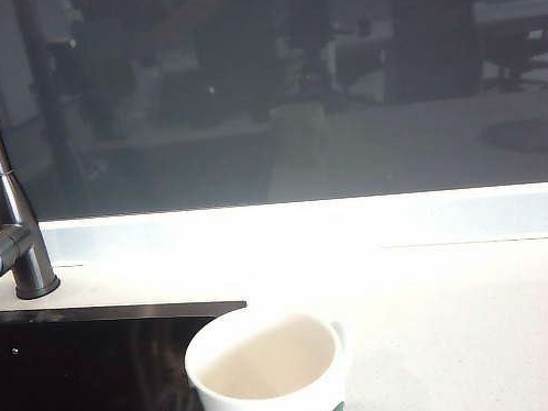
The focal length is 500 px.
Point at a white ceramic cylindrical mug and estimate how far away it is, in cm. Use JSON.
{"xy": [265, 369], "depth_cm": 30.9}
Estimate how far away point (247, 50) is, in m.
0.51
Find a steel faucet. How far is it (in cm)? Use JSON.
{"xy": [14, 246], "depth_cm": 51.7}
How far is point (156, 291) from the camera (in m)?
0.53
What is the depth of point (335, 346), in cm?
26.9
